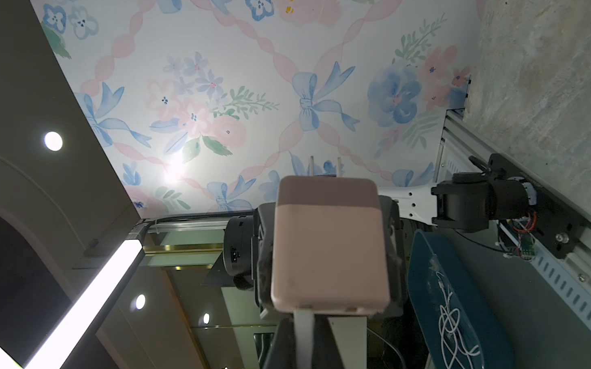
Between the spot at [496, 296] and the spot at [116, 109], which is further from where the shot was taken?
spot at [116, 109]
What's the distance to the spot at [297, 14] from the camera position, in centimetres? Number only.
58.5
Is it the spot at [555, 132] or the spot at [370, 34] that's closer to the camera?
spot at [555, 132]
I want to know how far the spot at [161, 111] is from the camera. Give it in centimetres. Number only.
68.8
What is the depth value of the spot at [1, 278], in centimetres? Number only.
160.6
Find the distance between the spot at [555, 132] and the spot at [1, 278]. Give it in centimetres. Number only.
242.6
What is the true 3D distance from the spot at [161, 111] to the spot at [370, 34], in centimetres? Number only.
52.8
